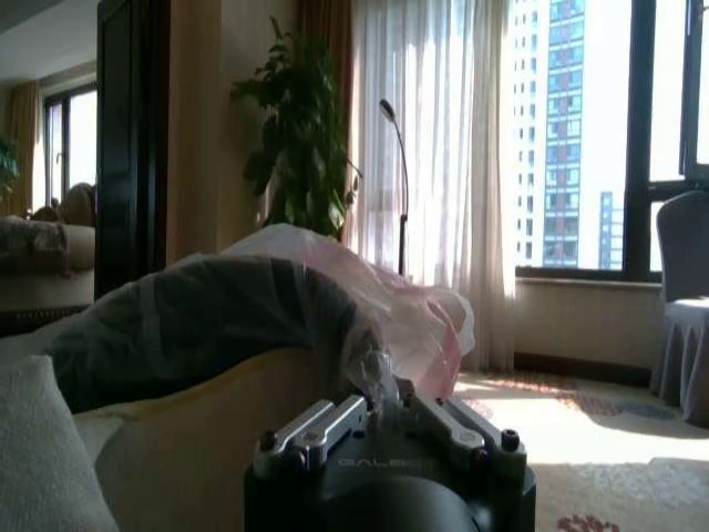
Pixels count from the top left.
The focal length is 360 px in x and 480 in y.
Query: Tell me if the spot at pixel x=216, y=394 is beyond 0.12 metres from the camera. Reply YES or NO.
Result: YES.
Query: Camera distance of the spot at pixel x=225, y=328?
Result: The spot at pixel x=225, y=328 sits about 0.2 metres away.
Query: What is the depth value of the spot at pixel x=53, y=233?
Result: It's 3.1 metres away.
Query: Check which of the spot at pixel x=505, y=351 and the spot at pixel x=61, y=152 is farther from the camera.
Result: My answer is the spot at pixel x=61, y=152.
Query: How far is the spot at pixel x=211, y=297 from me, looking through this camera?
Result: I'd say 0.2 metres.
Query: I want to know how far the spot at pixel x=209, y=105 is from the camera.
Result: The depth is 2.3 metres.
